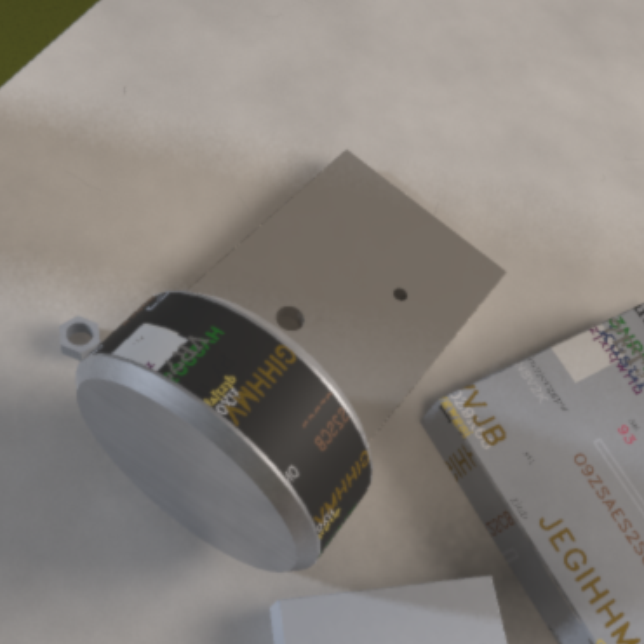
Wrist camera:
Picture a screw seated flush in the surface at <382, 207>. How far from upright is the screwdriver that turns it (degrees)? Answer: 0 deg
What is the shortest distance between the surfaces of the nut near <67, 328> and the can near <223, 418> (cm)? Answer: 3 cm
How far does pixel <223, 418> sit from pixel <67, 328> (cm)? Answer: 11 cm
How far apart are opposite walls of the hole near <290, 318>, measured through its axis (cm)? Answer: 1 cm
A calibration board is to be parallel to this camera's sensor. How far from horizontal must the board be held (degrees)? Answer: 34 deg
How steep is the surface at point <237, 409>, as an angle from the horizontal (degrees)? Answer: 6 deg
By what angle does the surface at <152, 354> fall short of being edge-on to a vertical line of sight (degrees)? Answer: 61 deg
